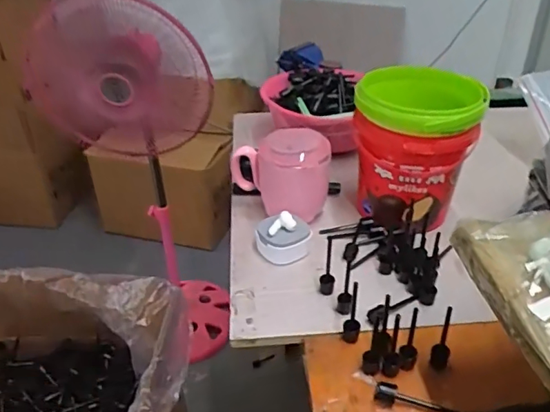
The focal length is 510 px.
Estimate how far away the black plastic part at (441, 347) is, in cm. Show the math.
Opposite edges: (449, 306), (436, 371)
Actual span ≈ 5.3 cm
Span in the image = √((449 - 436)² + (371 - 306)²) = 66 px
Distance from the camera = focal length × actual span / span in the image = 510 × 5.3 / 66 = 41.0 cm
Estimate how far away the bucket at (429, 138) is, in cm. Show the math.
Opposite edges: (418, 65), (418, 228)
Actual span ≈ 18.1 cm
Span in the image = 228 - 65 = 163 px
Distance from the camera = focal length × actual span / span in the image = 510 × 18.1 / 163 = 56.6 cm
